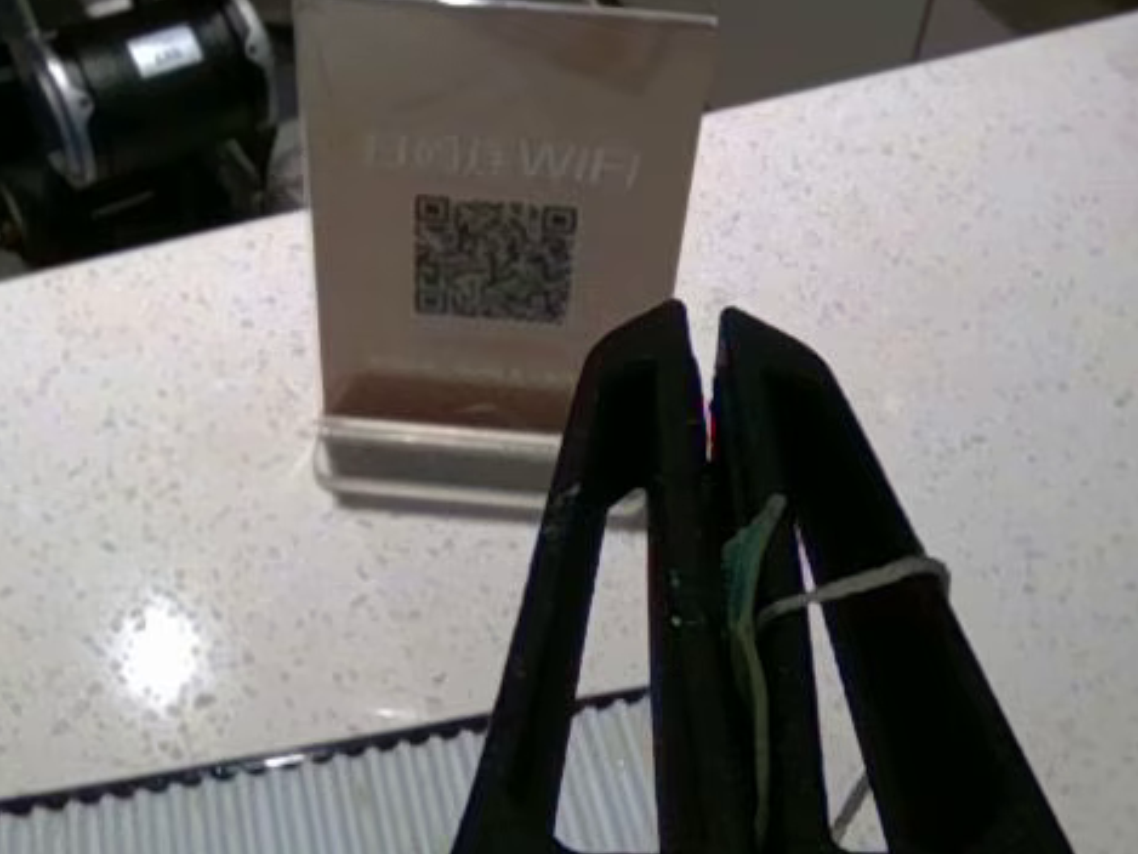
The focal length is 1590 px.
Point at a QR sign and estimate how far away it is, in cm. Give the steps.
Location: (496, 248)
Edge pixels: (415, 255), (572, 264)
Apparent size = sqrt((572 - 415)^2 + (264 - 255)^2) = 157 px
Actual size: about 4.3 cm
Distance = focal length * actual size / apparent size = 1590 * 4.3 / 157 = 43.5 cm
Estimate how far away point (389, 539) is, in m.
0.465
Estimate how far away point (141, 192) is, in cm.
132.4
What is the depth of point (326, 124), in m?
0.405
